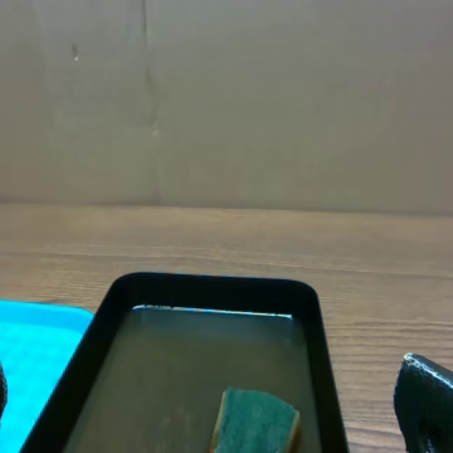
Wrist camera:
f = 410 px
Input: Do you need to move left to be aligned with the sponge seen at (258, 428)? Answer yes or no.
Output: No.
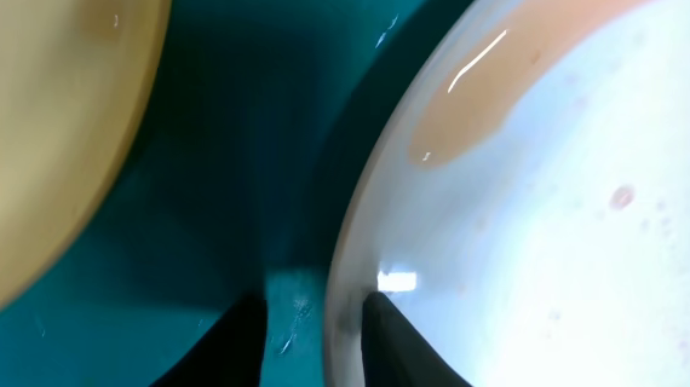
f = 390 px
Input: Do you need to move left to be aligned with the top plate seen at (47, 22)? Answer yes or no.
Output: Yes.
